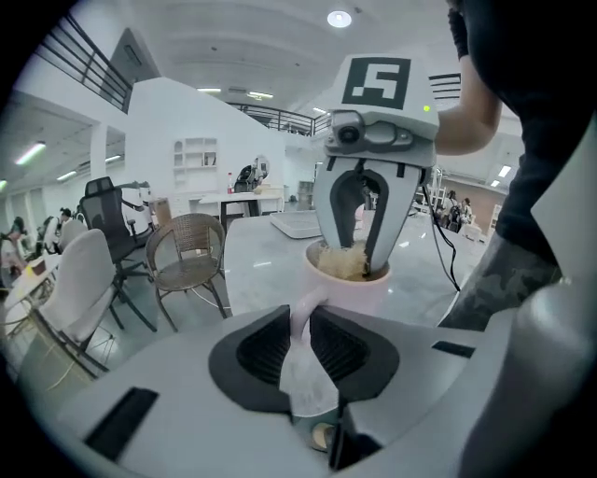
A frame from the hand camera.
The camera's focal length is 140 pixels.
measured depth of the handle at (303, 317) ... 4 in.
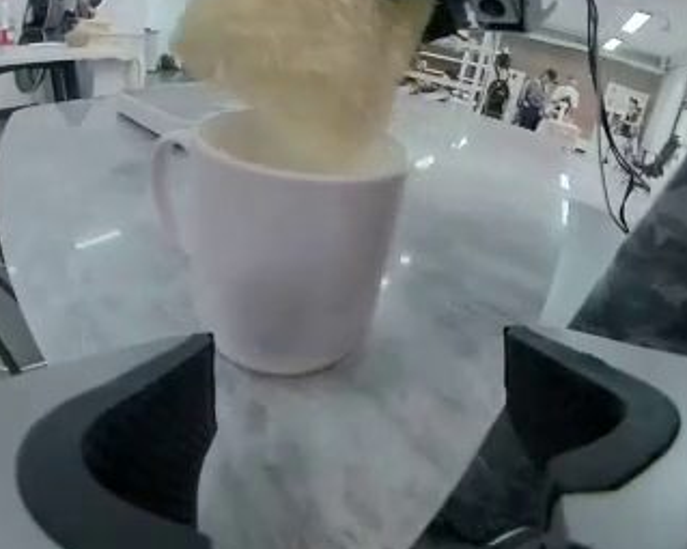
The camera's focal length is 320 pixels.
measured depth of the point at (130, 63) ... 92 in.
